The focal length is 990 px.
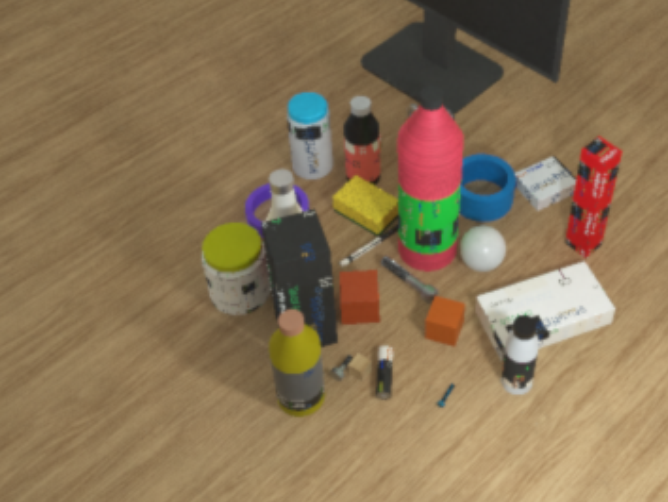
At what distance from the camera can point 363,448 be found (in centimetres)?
129.2

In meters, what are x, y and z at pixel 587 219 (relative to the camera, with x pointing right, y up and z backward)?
(0.363, 0.042, -1.400)

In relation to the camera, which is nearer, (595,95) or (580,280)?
(580,280)

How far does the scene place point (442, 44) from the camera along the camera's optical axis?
1.690 m

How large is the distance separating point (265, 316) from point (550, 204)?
471 mm

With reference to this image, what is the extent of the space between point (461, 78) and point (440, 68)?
4.4 cm

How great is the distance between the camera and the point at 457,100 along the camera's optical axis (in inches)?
65.92

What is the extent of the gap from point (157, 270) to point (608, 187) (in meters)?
0.662

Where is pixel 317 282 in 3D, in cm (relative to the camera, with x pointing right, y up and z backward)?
(-2.0, -3.9, -127.7)

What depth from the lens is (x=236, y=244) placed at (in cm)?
137.1

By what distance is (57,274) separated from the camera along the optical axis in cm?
149.7

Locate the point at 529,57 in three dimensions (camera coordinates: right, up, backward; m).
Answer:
(0.308, 0.305, -1.531)

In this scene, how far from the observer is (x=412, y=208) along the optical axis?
4.479 ft

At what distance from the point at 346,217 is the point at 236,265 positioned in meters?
0.244

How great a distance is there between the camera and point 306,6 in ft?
6.155

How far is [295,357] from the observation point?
1.229m

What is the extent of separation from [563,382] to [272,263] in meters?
0.423

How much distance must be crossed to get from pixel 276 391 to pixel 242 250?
0.194 m

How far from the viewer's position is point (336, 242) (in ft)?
4.938
